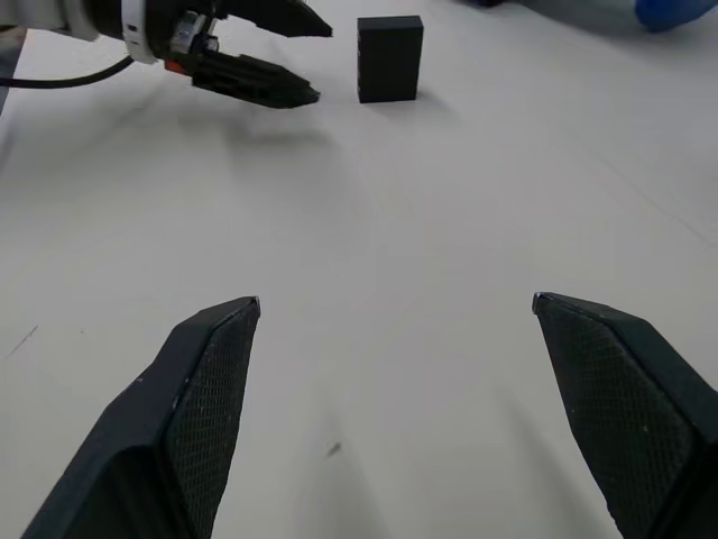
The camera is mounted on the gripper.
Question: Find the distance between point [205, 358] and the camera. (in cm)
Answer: 7.0

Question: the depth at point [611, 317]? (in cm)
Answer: 7.8

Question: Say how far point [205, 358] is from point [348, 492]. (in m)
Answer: 0.111

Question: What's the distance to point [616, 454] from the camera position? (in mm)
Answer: 72

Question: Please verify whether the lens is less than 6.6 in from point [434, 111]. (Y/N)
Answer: N

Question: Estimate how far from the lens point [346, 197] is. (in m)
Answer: 0.266

